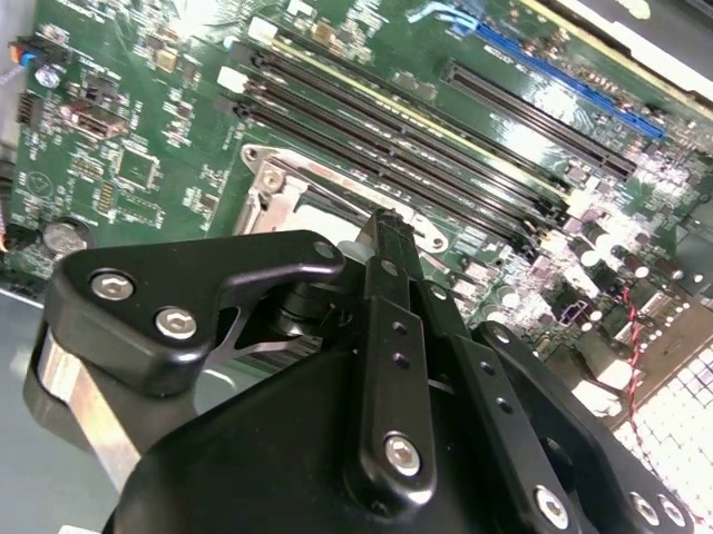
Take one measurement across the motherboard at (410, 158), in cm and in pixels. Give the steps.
Real size ≈ 29.8 cm
Edges: (22, 100), (700, 203)
Apparent size = √((700 - 22)² + (203 - 100)²) = 686 px
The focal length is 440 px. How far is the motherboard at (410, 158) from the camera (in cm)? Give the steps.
Depth = focal length · real size / apparent size = 440 · 29.8 / 686 = 19.1 cm
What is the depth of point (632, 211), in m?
0.20
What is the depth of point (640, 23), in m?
0.10
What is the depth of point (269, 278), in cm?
9.9
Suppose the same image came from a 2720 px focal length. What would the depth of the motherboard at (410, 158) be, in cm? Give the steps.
Depth = focal length · real size / apparent size = 2720 · 29.8 / 686 = 118.2 cm
